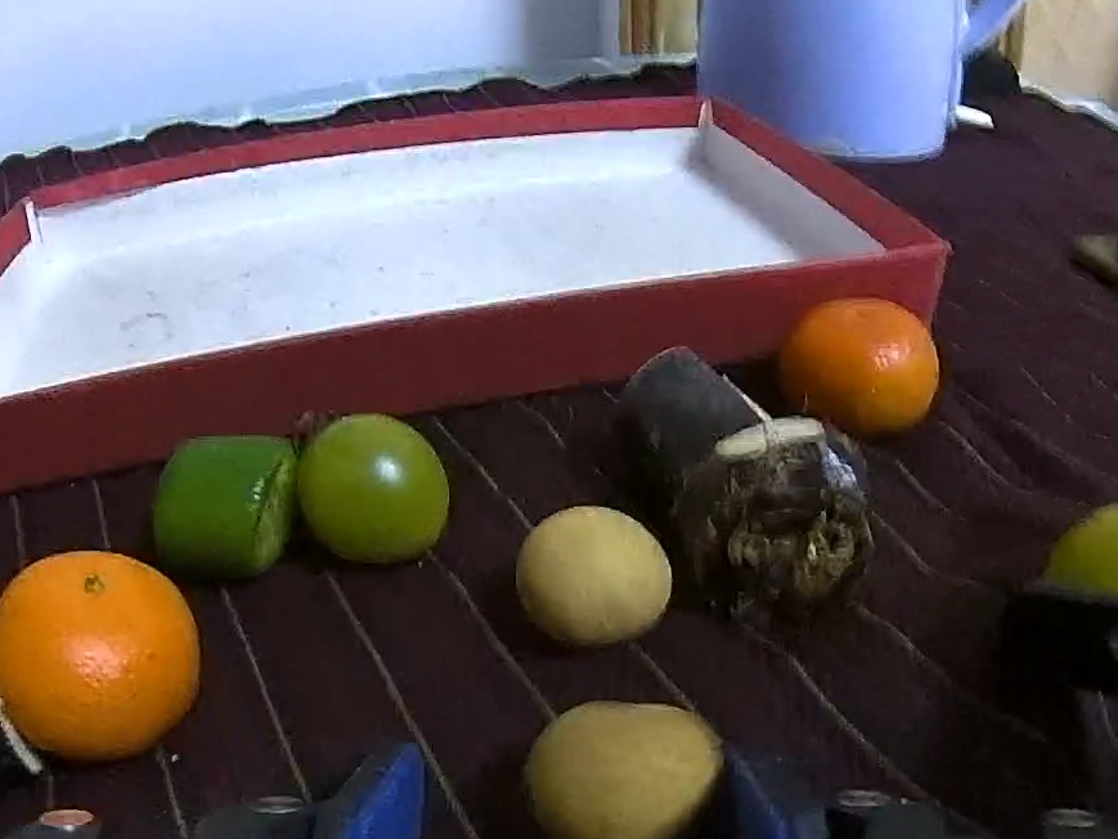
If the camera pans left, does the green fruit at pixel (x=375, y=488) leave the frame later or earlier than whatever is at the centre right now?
later

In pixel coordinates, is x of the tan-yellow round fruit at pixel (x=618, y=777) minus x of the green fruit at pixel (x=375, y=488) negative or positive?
positive

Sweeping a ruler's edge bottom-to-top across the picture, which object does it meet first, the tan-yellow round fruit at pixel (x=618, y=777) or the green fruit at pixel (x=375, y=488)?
the tan-yellow round fruit

